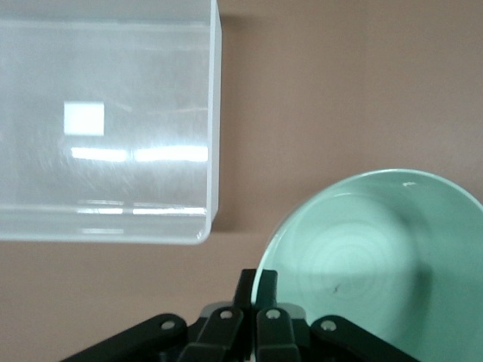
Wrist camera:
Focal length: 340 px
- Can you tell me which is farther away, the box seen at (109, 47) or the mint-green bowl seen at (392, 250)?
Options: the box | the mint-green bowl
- the box
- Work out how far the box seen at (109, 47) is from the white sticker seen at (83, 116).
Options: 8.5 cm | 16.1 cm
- 8.5 cm
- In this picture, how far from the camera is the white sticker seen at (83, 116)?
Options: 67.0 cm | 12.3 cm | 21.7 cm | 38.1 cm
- 38.1 cm
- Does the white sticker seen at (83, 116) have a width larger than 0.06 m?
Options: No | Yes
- No
